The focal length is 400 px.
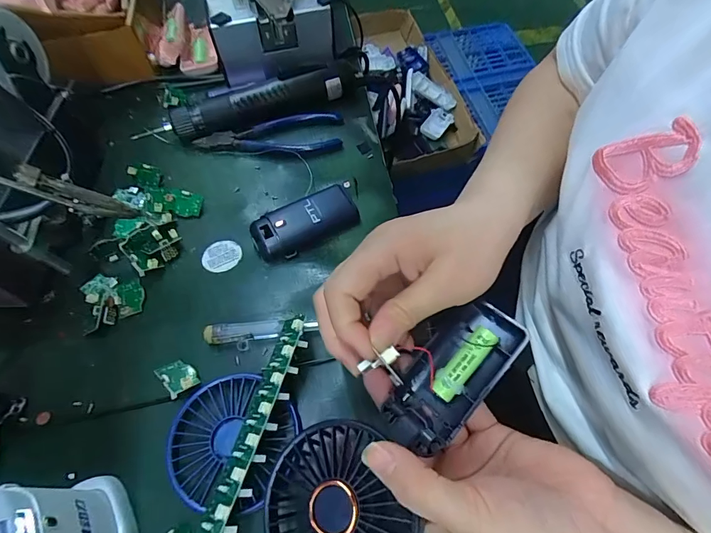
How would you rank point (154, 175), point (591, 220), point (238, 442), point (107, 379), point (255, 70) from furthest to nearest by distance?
point (255, 70)
point (154, 175)
point (107, 379)
point (238, 442)
point (591, 220)

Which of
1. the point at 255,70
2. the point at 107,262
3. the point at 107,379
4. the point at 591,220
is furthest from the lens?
the point at 255,70

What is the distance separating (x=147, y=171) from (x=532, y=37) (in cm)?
181.9

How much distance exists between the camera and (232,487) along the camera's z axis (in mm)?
236

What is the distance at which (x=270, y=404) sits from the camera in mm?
254

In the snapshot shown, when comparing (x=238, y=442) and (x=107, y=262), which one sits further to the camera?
(x=107, y=262)

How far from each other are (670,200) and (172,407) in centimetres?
33.1

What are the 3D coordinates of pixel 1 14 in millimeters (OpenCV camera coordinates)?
(-268, -191, 303)

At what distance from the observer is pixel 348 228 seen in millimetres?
362

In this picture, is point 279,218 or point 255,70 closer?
point 279,218

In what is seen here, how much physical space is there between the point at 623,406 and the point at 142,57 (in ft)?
1.76

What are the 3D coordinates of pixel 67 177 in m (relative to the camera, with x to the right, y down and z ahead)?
(-0.229, -0.071, 0.318)

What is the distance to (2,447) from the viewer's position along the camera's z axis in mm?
276

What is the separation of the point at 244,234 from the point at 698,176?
12.34 inches

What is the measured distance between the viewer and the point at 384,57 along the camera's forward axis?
93.5 centimetres

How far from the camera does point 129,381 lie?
30.2cm

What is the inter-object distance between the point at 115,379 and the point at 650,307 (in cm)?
35.3

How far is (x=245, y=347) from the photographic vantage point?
314 millimetres

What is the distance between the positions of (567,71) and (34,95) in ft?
1.44

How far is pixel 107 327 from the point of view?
321mm

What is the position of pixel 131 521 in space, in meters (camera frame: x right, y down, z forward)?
(-0.141, 0.161, 0.252)

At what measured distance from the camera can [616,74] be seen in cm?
23.4

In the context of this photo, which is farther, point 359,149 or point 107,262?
point 359,149
